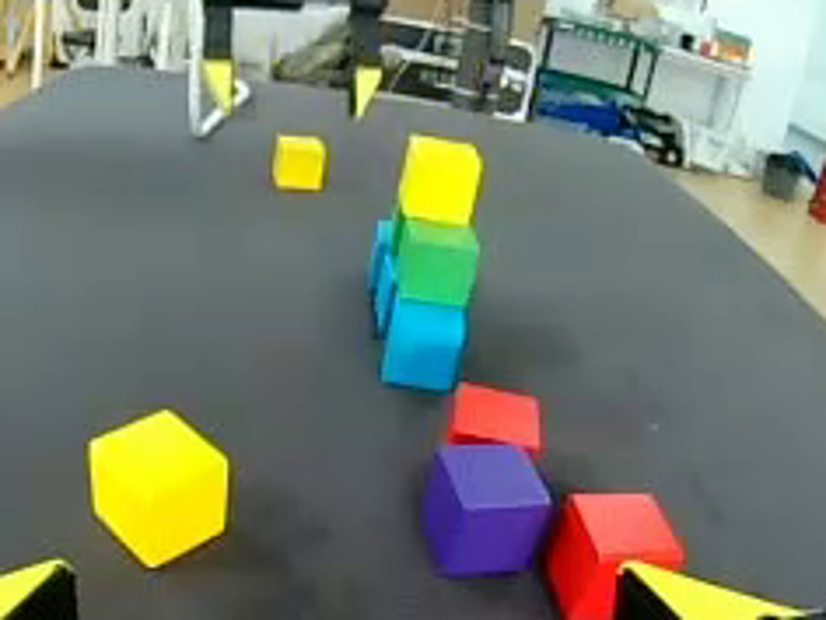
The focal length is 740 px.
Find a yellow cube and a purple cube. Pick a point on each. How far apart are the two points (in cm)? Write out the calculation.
Yellow cube: pixel (159, 478), depth ≈ 19.6 cm
Purple cube: pixel (484, 513), depth ≈ 21.0 cm
Gap across the image ≈ 9.3 cm
Depth gap = 21.0 − 19.6 = 1.4 cm
Distance = √(gap across the image² + depth gap²) = √(9.3² + 1.4²) = 9.4 cm
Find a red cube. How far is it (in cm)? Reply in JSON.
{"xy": [610, 530], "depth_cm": 20.8}
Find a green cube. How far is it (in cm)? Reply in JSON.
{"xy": [439, 253], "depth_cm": 30.8}
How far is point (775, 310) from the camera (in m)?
0.475
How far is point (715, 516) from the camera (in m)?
0.266
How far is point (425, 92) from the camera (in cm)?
381.9
